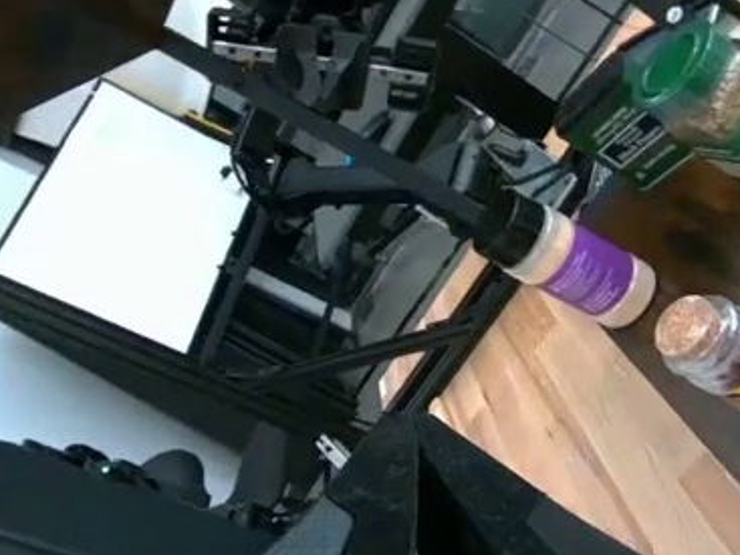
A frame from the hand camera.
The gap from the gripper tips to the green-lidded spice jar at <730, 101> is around 42.4 cm.
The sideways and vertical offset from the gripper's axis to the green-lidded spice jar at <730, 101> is 23.5 cm to the right and 4.5 cm up.
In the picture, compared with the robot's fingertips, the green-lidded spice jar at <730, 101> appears higher.
